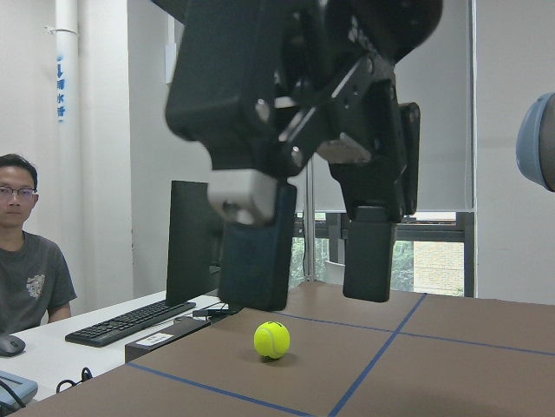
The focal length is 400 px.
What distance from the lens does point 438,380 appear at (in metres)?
0.656

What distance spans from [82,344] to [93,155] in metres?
1.540

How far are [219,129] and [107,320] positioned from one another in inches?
54.30

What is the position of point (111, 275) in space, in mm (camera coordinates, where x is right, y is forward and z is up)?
(-963, 2335, -381)

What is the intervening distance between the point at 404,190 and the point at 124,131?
2313 millimetres

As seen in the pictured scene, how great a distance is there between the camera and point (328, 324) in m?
0.950

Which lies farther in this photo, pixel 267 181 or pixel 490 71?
pixel 490 71

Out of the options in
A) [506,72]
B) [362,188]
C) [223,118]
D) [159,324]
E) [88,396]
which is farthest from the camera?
[506,72]

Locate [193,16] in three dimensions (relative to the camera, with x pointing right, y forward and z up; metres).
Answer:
(-0.024, 0.116, 0.056)

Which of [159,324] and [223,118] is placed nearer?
[223,118]

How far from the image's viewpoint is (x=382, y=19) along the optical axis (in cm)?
15.8

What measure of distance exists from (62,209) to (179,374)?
200.8cm

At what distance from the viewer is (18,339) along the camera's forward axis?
109.2 cm

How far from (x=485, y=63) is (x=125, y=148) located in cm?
204.0

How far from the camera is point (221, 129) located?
109 millimetres

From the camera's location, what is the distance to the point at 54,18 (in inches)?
97.31

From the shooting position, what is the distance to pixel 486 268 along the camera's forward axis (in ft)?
7.199

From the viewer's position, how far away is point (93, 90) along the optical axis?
237.0cm

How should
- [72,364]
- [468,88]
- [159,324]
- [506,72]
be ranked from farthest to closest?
[468,88], [506,72], [159,324], [72,364]

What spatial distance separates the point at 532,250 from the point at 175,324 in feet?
6.220

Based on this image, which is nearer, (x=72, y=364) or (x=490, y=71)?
(x=72, y=364)

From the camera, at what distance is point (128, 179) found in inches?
89.15

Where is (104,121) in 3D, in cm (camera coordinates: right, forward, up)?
(-100.5, 233.9, 51.6)
